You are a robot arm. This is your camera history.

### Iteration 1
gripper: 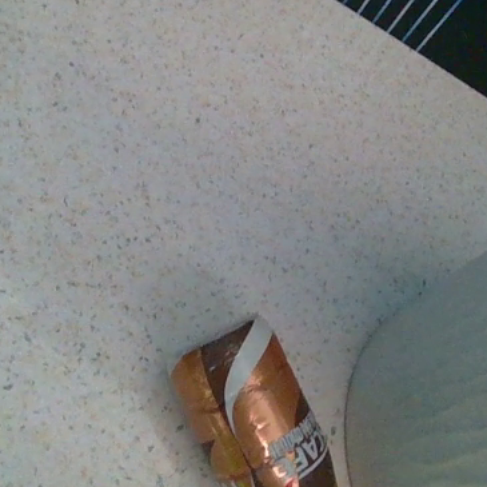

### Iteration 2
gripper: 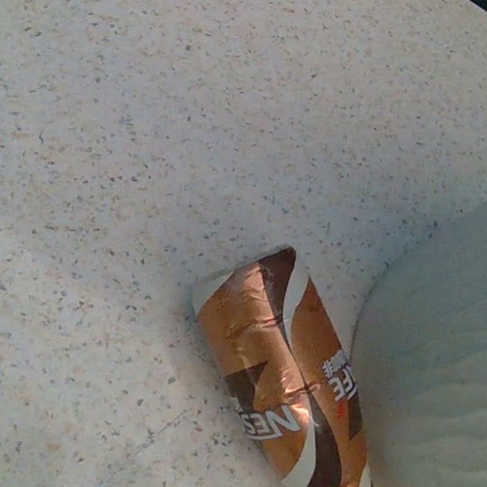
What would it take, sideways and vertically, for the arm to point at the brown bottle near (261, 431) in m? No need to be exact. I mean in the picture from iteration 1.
right by 0.01, down by 0.12

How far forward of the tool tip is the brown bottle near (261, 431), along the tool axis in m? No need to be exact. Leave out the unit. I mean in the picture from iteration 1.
0.10

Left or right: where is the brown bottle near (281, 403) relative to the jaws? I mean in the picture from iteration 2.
right

